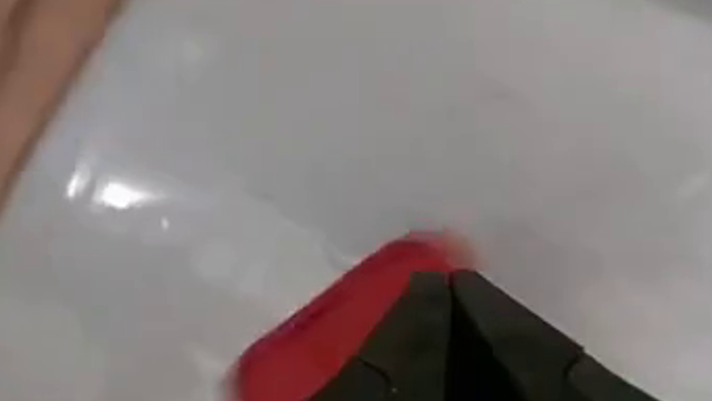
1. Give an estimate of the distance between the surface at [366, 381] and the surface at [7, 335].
I get 0.243 m.
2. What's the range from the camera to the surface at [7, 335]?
Depth: 0.268 m.
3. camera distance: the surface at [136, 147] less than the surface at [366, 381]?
no
